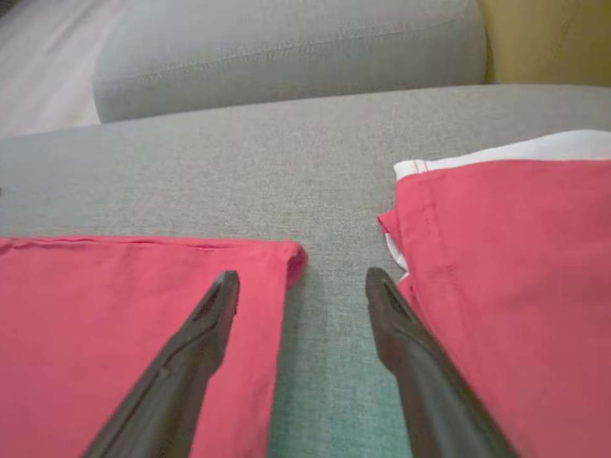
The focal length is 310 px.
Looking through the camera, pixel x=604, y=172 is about 14.1 cm away.
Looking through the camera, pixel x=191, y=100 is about 42.6 cm away.
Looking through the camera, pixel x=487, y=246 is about 12.8 cm away.
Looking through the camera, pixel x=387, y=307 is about 8.6 cm away.
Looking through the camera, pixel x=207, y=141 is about 25.4 cm away.
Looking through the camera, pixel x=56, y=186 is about 24.5 cm away.
